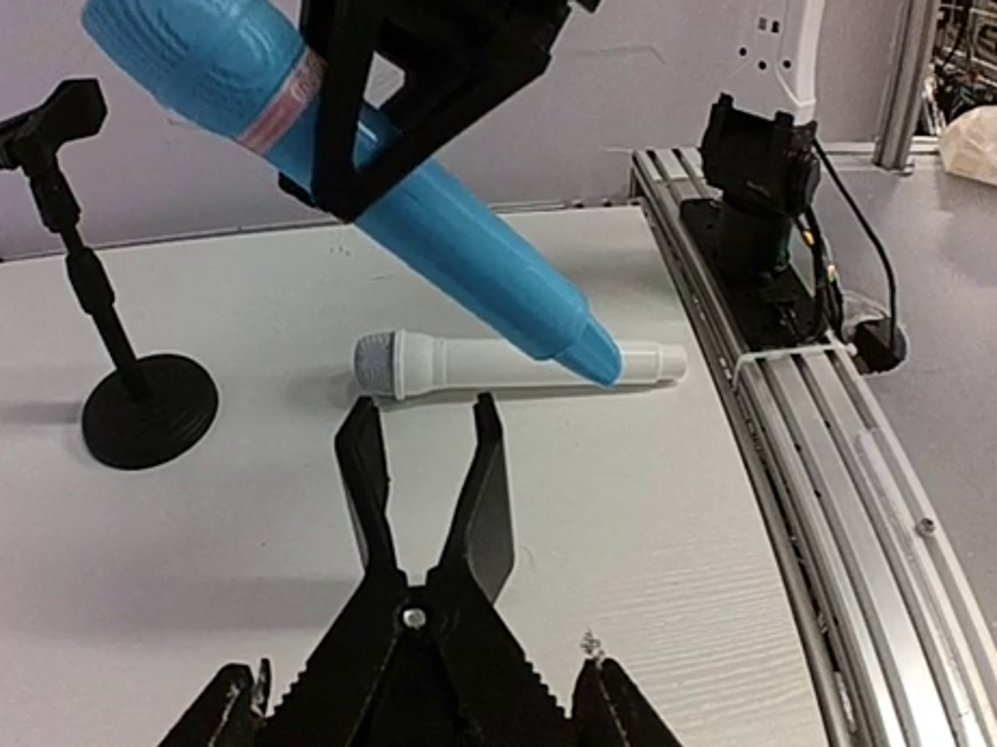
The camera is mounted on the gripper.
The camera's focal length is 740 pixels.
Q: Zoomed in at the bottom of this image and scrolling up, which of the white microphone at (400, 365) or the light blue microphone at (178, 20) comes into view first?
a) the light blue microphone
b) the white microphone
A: b) the white microphone
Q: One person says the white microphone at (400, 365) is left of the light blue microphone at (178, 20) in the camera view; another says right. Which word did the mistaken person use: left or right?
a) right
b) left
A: b) left
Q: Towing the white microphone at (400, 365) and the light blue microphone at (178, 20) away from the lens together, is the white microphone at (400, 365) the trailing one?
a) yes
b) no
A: b) no
